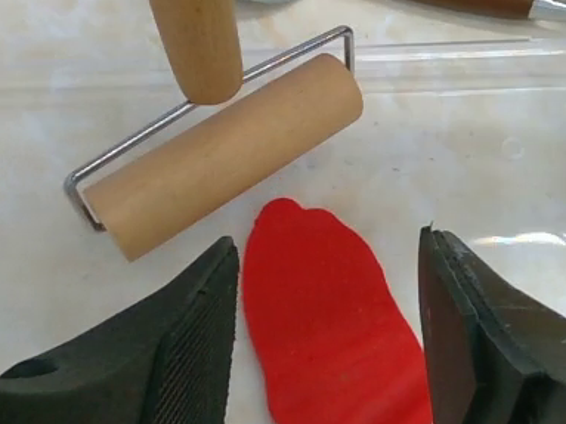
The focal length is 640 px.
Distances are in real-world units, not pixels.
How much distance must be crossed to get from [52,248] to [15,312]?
32 mm

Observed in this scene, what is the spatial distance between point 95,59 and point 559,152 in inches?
9.75

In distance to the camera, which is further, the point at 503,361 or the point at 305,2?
the point at 305,2

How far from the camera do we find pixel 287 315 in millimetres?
285

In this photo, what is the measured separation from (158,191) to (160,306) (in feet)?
0.390

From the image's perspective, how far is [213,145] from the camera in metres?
0.221

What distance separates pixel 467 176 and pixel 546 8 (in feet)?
0.337

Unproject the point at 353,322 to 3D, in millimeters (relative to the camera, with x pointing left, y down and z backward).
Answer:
(-32, 48, -281)

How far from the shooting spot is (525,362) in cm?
8.0

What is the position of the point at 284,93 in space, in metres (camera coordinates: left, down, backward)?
(-0.001, -0.042, -0.227)

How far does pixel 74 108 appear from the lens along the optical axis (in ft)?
1.106

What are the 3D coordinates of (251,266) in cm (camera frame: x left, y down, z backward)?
(1.3, 2.4, -29.5)

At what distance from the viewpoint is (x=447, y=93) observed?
0.323 m

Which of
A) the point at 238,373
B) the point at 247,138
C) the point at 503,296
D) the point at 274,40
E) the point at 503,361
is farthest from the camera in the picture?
the point at 274,40

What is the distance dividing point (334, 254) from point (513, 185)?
0.309 feet

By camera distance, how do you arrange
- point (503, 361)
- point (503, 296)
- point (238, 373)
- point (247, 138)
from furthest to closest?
point (238, 373)
point (247, 138)
point (503, 296)
point (503, 361)

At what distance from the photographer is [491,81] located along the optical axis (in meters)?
0.324

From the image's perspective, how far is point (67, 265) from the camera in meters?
0.306

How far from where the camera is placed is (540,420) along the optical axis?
6.9cm

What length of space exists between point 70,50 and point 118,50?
0.027 meters

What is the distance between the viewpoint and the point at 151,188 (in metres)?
0.216

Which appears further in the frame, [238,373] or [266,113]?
[238,373]
